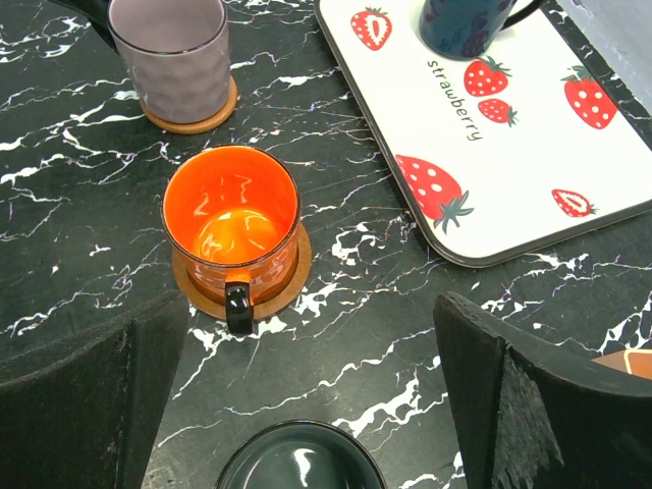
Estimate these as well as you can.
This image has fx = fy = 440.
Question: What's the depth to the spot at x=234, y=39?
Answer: ~46.3 cm

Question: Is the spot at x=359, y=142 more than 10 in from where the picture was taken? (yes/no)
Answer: Yes

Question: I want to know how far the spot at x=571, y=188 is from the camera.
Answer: ~41.7 cm

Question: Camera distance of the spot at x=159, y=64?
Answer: ~33.4 cm

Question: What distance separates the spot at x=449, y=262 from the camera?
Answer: ~37.8 cm

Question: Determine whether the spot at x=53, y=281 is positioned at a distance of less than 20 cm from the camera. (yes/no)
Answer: No

